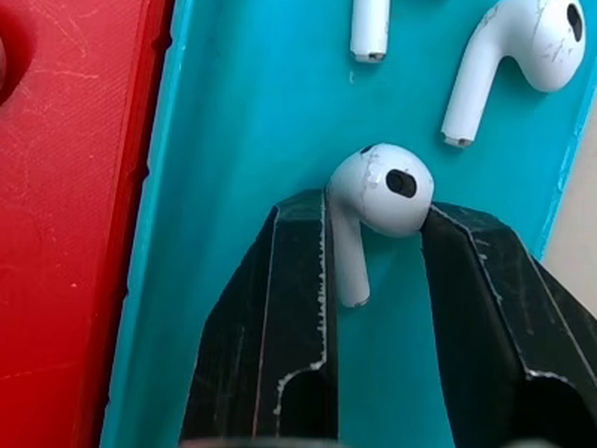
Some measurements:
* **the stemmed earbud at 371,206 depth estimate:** 8.8 cm
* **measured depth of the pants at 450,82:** Not in view
